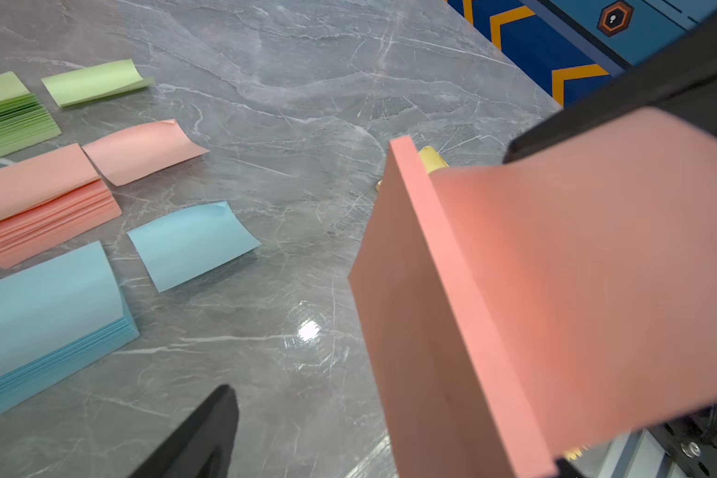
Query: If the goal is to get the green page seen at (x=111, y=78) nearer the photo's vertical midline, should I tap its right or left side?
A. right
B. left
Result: B.
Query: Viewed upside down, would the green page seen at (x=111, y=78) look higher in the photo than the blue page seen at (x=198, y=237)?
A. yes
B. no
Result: B.
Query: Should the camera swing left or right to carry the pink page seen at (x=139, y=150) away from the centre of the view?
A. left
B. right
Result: B.
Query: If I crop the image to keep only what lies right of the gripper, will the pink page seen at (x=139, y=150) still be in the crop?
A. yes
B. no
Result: B.
